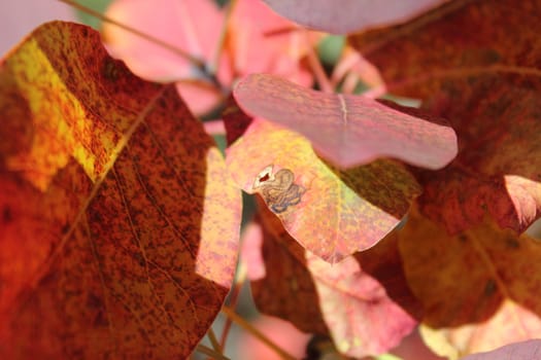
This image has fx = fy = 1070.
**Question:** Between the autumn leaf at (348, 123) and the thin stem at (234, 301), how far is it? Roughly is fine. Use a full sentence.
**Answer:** Measured point to point, the thin stem at (234, 301) and the autumn leaf at (348, 123) are 4 inches apart.

